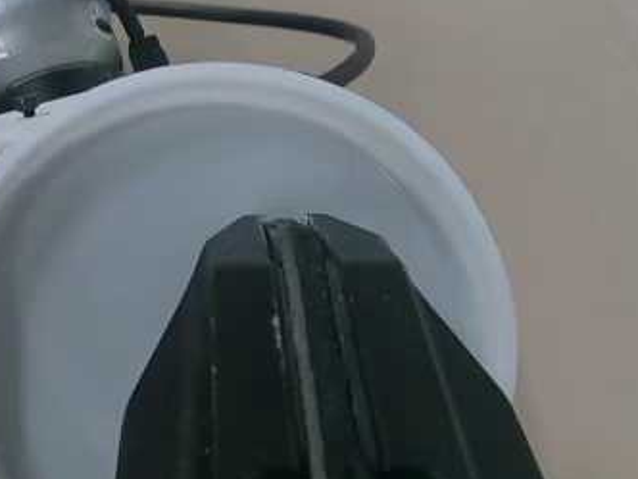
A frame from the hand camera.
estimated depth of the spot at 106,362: 3.8 in
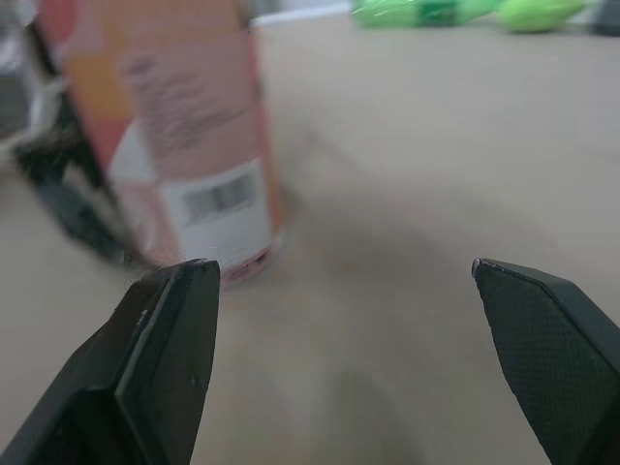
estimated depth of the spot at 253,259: 6.4 in
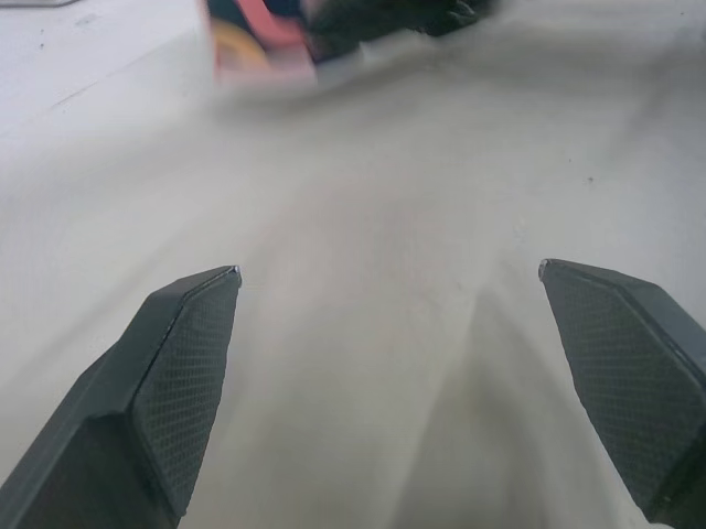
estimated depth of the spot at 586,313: 3.3 in
